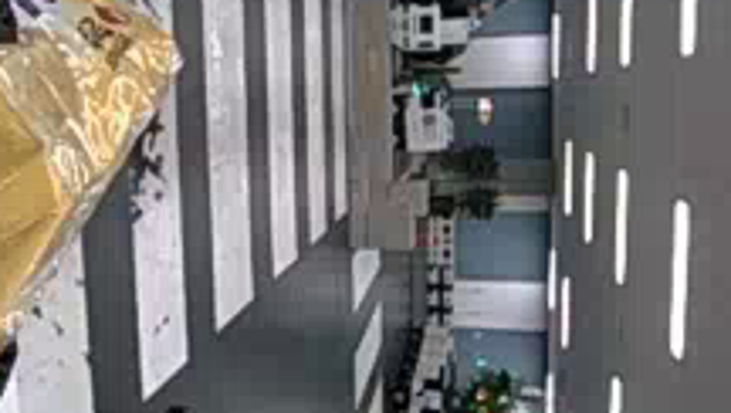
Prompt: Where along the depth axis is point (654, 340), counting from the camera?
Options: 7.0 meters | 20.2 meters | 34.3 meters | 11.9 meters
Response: 7.0 meters

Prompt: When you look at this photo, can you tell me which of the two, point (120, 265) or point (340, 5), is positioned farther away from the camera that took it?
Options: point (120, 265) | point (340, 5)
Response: point (340, 5)

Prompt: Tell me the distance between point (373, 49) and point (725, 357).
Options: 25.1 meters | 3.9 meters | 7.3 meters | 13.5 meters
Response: 3.9 meters

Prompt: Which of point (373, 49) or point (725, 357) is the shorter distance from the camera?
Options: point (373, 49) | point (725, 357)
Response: point (725, 357)

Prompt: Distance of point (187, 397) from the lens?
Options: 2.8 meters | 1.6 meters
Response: 2.8 meters

